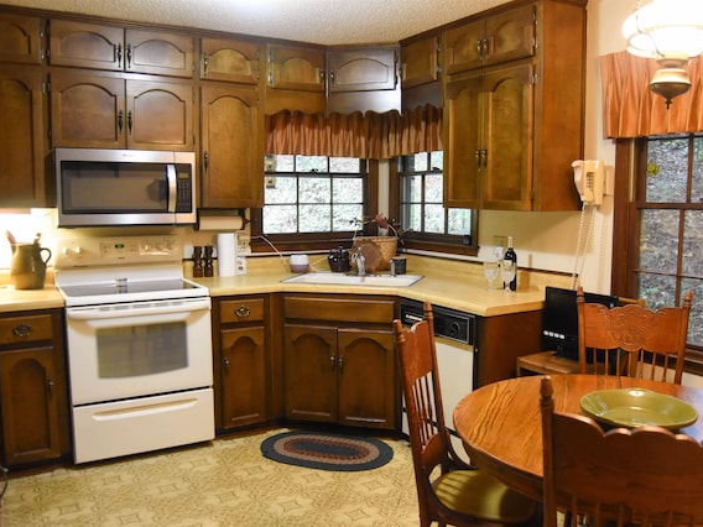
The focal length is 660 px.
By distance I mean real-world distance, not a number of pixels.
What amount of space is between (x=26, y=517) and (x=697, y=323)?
9.87 ft

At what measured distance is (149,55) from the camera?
3665 millimetres

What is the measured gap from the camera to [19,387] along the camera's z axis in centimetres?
325

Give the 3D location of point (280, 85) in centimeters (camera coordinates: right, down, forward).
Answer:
(-43, -107, 400)

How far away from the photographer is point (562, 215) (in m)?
3.36

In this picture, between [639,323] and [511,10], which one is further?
[511,10]

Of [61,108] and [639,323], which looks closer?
[639,323]

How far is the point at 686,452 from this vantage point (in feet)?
3.96

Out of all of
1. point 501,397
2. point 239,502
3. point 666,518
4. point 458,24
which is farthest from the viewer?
point 458,24

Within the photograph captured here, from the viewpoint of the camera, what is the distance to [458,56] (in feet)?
11.6

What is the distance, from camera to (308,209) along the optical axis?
14.8ft

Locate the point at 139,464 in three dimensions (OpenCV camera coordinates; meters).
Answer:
(-1.09, 1.03, 3.42)

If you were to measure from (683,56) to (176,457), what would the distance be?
2.98 m

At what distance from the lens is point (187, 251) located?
411 centimetres

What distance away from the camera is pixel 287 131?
425 cm

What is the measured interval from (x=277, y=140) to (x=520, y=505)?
2897mm

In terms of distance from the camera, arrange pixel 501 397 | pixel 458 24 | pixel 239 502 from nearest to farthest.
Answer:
pixel 501 397, pixel 239 502, pixel 458 24

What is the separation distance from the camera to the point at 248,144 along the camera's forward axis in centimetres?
394

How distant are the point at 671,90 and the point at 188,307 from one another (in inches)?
99.3

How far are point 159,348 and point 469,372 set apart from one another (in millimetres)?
1594

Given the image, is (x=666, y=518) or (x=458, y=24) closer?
(x=666, y=518)

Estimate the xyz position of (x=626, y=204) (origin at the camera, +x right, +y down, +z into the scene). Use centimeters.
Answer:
(129, -27, 305)

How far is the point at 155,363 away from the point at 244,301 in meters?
0.57
